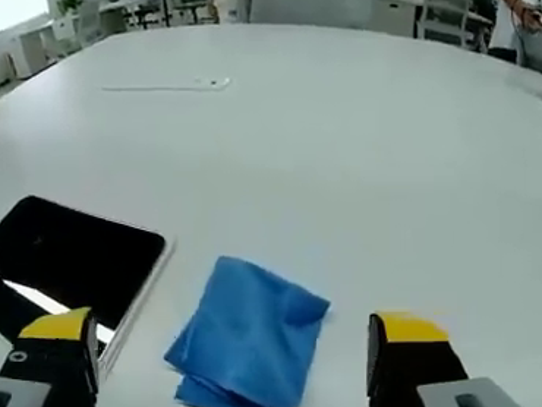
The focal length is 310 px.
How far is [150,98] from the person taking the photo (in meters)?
0.51

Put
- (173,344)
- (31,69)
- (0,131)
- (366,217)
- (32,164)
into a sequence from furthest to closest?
(31,69), (0,131), (32,164), (366,217), (173,344)

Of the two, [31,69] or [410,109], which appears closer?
[410,109]

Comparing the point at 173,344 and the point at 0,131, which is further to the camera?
the point at 0,131

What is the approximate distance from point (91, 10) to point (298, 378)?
418.4 cm

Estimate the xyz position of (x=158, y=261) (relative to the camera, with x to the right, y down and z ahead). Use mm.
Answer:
(-92, 50, 244)

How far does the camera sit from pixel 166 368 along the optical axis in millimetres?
183

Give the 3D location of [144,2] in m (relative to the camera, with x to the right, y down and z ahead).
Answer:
(-1.569, -2.657, 3.175)

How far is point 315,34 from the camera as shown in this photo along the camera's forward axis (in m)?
0.86

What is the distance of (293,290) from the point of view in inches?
8.32

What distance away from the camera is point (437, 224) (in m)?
0.28

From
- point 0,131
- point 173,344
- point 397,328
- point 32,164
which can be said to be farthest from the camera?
point 0,131

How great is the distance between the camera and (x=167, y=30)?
1.03m

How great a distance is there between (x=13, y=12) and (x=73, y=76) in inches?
176.51

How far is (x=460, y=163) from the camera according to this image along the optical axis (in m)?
0.36

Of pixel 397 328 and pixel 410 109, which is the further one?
pixel 410 109

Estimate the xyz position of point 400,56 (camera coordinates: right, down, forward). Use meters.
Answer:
(0.359, -0.373, 0.702)

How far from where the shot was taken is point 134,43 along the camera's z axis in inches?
35.27

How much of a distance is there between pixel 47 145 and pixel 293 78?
1.527 ft

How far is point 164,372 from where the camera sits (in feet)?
0.59

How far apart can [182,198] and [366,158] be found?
0.22 meters

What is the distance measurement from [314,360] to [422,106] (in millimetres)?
464

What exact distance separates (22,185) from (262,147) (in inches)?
13.28
